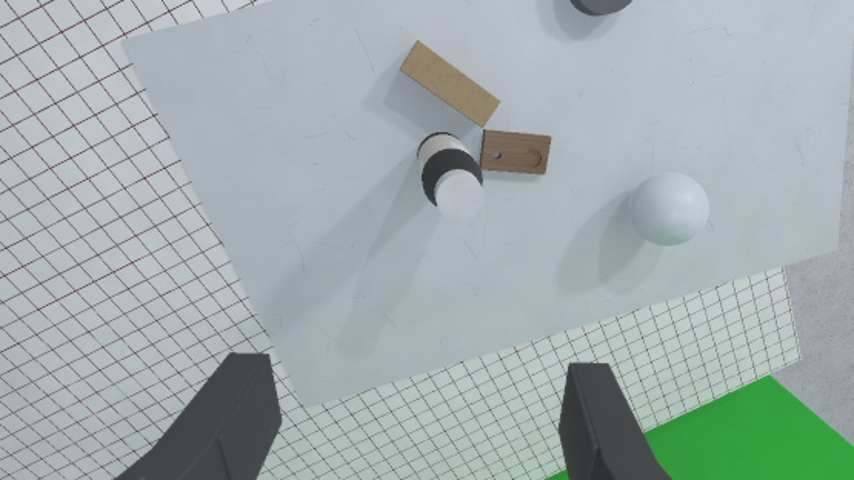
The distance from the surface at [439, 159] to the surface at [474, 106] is 8.1 cm.
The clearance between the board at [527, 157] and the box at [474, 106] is 0.7 cm.
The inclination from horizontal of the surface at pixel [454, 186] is 1°.
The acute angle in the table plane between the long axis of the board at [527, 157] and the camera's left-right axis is 5°.
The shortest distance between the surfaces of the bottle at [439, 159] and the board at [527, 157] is 1.3 cm.
